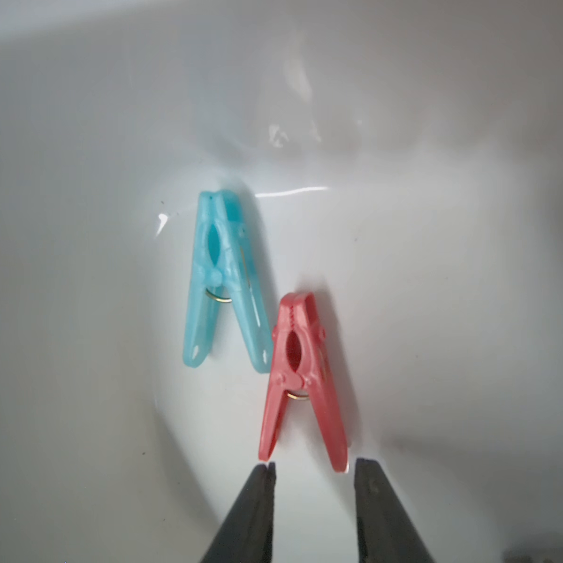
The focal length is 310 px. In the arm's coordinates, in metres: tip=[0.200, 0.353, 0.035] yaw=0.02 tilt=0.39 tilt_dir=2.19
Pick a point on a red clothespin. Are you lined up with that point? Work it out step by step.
Red clothespin: pixel (301, 370)
Where the gripper would land: (311, 436)
Offset right in the picture ≈ -0.001 m
Offset up in the picture ≈ 0.027 m
Picture right, in the arm's axes = (cos(yaw), sin(yaw)) = (cos(0.02), sin(0.02)) = (1.000, 0.020)
Picture up, in the arm's axes = (-sin(yaw), cos(yaw)) = (-0.020, 1.000)
Move = offset right · picture right + offset up · picture up = -0.001 · (1.000, 0.020) + 0.027 · (-0.020, 1.000) = (-0.002, 0.027) m
Goal = tip + move = (0.200, 0.353) + (-0.002, 0.027) = (0.198, 0.380) m
Length of the move = √((-0.002)² + 0.027²) = 0.027 m
Lined up (within 0.02 m)? 0.027 ≥ 0.02, so no
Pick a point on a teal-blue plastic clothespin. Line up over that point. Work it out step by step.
Teal-blue plastic clothespin: pixel (223, 268)
Where the gripper would land: (311, 436)
Offset right in the picture ≈ -0.027 m
Offset up in the picture ≈ 0.057 m
Picture right, in the arm's axes = (cos(yaw), sin(yaw)) = (cos(0.02), sin(0.02)) = (1.000, 0.020)
Picture up, in the arm's axes = (-sin(yaw), cos(yaw)) = (-0.020, 1.000)
Move = offset right · picture right + offset up · picture up = -0.027 · (1.000, 0.020) + 0.057 · (-0.020, 1.000) = (-0.028, 0.056) m
Goal = tip + move = (0.200, 0.353) + (-0.028, 0.056) = (0.172, 0.409) m
Length of the move = √((-0.028)² + 0.056²) = 0.063 m
Lined up to begin with (within 0.02 m)? 0.063 ≥ 0.02, so no
